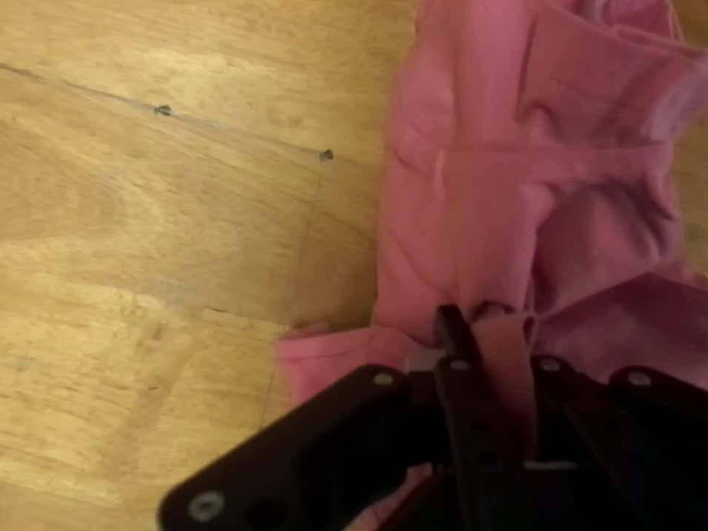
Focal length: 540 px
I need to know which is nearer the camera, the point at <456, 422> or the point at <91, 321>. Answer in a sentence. The nearer one is the point at <456, 422>.
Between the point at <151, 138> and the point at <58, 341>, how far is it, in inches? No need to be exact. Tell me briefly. About 4 inches apart.
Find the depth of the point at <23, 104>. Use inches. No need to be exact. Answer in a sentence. That's 9 inches.
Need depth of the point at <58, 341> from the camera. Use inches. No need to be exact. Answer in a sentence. It's about 9 inches away.
